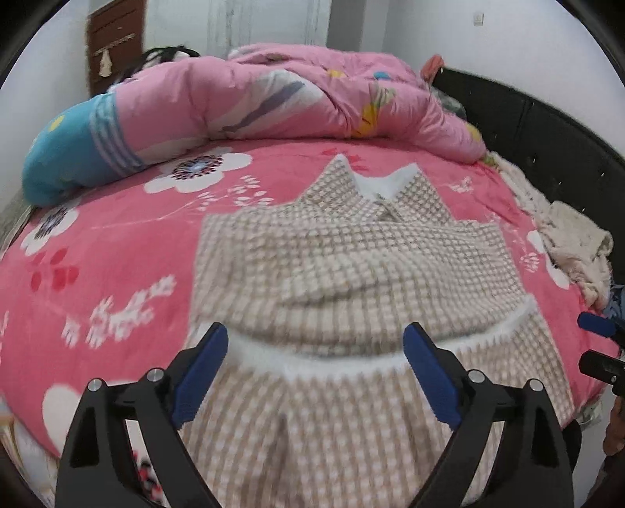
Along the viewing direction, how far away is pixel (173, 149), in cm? About 49.7 cm from the camera.
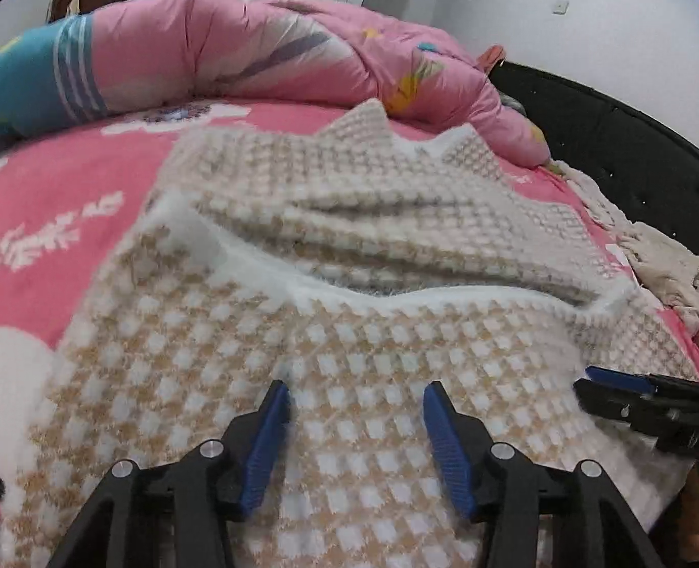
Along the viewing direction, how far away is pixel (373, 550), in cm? About 6.5 cm from the camera.
